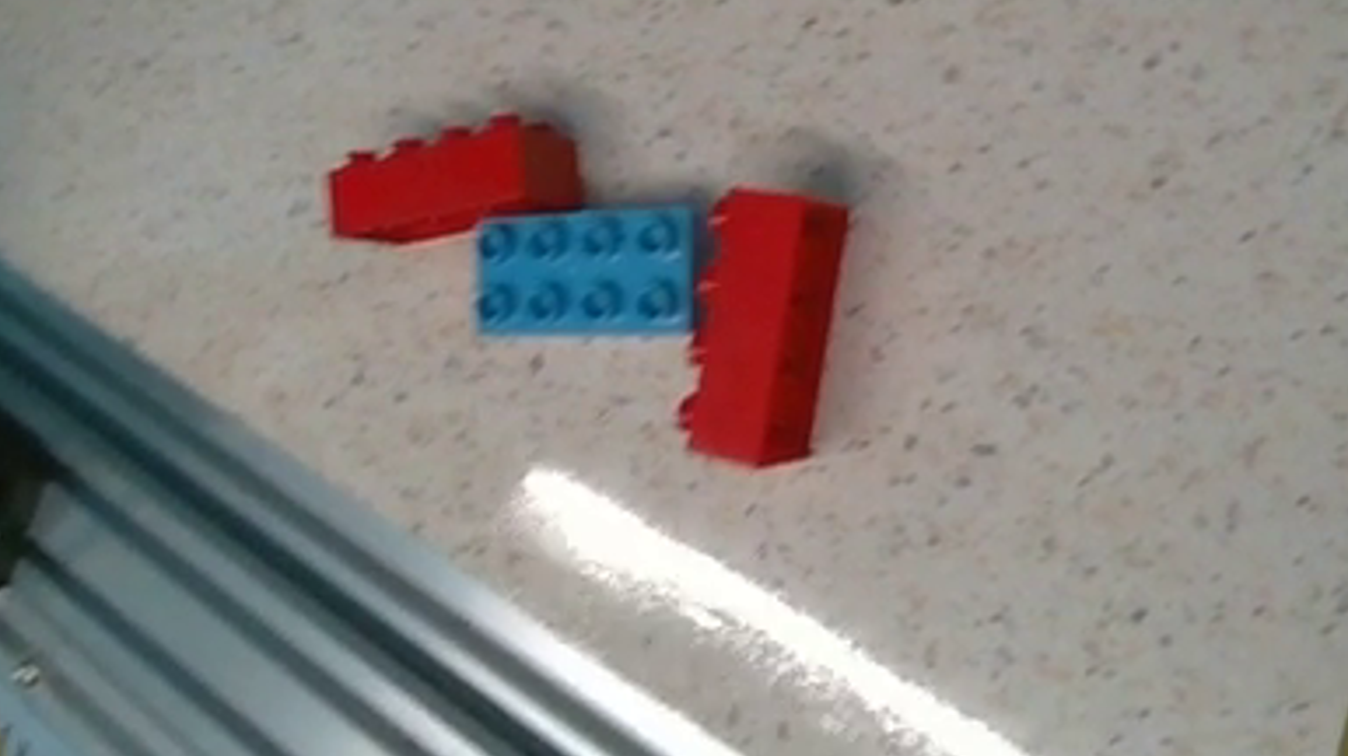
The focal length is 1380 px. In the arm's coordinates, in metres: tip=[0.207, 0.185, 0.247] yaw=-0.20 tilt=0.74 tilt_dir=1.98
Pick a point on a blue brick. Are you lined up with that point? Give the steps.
Blue brick: pixel (589, 271)
Going straight down, the gripper lands at: (1162, 486)
Gap right in the picture ≈ -0.133 m
Gap up in the picture ≈ 0.052 m
Picture right, in the arm's axes = (cos(yaw), sin(yaw)) = (cos(-0.20), sin(-0.20)) = (0.980, -0.199)
Picture up, in the arm's axes = (-sin(yaw), cos(yaw)) = (0.199, 0.980)
Move = gap right × picture right + gap up × picture up = -0.133 × (0.980, -0.199) + 0.052 × (0.199, 0.980) = (-0.120, 0.077) m
Goal = tip + move = (0.207, 0.185) + (-0.120, 0.077) = (0.087, 0.262) m
Length of the move = √((-0.120)² + 0.077²) = 0.143 m
Lined up (within 0.02 m)? 0.143 ≥ 0.02, so no
